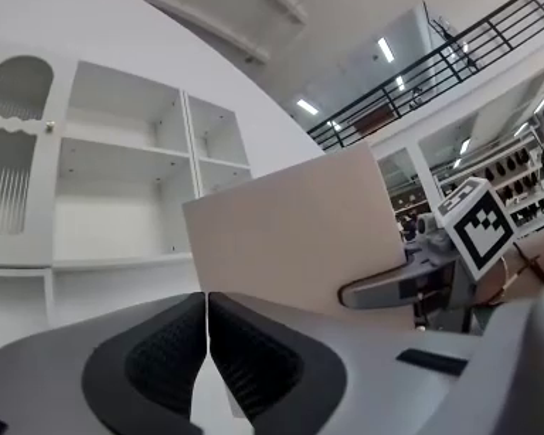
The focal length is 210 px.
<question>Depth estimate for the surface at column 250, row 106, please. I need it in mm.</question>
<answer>About 1509 millimetres</answer>
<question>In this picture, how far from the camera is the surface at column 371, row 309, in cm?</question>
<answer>About 20.9 centimetres</answer>
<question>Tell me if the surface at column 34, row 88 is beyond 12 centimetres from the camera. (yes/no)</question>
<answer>Yes</answer>
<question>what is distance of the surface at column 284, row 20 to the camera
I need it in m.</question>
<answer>About 3.653 metres</answer>
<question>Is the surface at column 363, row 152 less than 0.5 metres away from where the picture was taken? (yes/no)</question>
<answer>Yes</answer>
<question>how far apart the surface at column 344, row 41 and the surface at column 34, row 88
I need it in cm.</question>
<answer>About 597.1 centimetres</answer>
